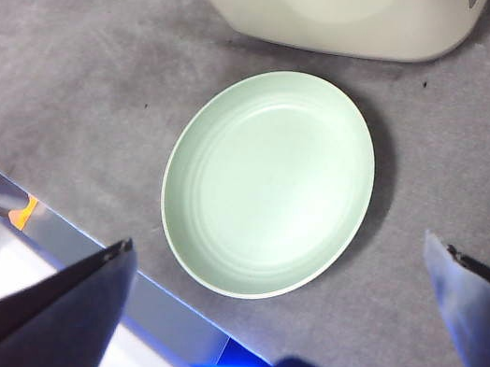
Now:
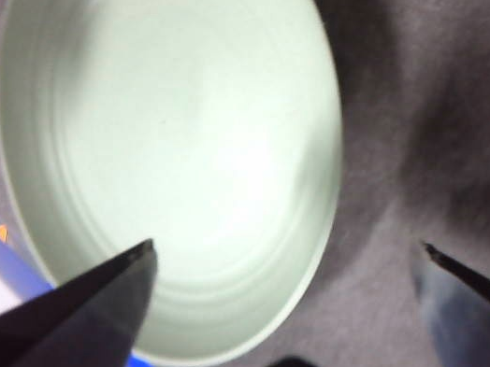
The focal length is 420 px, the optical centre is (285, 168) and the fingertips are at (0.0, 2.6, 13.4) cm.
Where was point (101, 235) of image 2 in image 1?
[209, 242]
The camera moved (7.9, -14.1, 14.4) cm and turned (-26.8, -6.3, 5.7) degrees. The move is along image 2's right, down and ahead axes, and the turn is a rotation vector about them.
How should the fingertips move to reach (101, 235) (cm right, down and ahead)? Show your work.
In image 1: (209, 242)
Lens distortion: small
Without the rotation = (209, 242) rotated by (26.8, 6.3, -5.7) degrees = (253, 47)
Parallax in y = 47 - 235 = -188 px
Pixels from centre = 47 - 168 = -121 px
Depth = (focal length × move down - pixels from centre × move ahead) / parallax = (420 × (-14.1) - (-121) × 14.4) / (-188) = (-5922 - (-1742.4)) / (-188) = -4179.6 / (-188) = 22.2 cm
Right of the camera = (x - centre x) × depth / focal length = (101 - 285) × 22.2 / 420 = -9.7 cm
Down from the camera = (y - centre y) × depth / focal length = (235 - 168) × 22.2 / 420 = 3.5 cm
From the fingertips = (right, down, depth) - fingertips = (-9.7, 3.5, 22.2) - (0.0, 2.6, 13.4) = (-9.7, 0.9, 8.8) cm
Would closing now pinch that exact spot? no
